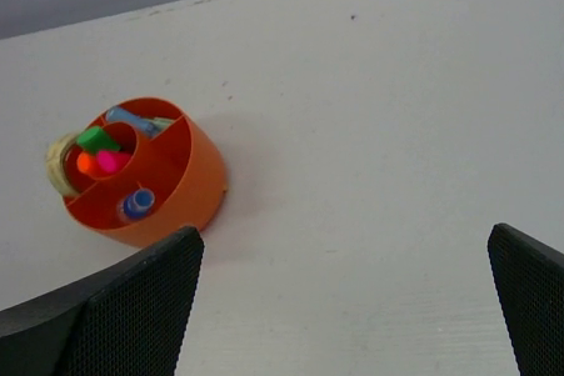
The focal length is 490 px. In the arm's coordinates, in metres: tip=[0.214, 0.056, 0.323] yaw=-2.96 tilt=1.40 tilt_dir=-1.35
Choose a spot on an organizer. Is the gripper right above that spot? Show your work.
Organizer: pixel (186, 199)
Going straight down, the gripper lands at: (444, 370)
Error right in the image ~ -0.225 m
Error up in the image ~ 0.153 m
Image right, in the arm's axes = (cos(yaw), sin(yaw)) = (cos(-2.96), sin(-2.96)) = (-0.984, -0.181)
Image up, in the arm's axes = (-sin(yaw), cos(yaw)) = (0.181, -0.984)
Move = error right * image right + error up * image up = -0.225 * (-0.984, -0.181) + 0.153 * (0.181, -0.984) = (0.249, -0.110) m
Target = tip + move = (0.214, 0.056) + (0.249, -0.110) = (0.463, -0.054) m
Distance to move = sqrt(0.249**2 + (-0.110)**2) = 0.272 m
Lined up (within 0.02 m)? 0.272 >= 0.02, so no
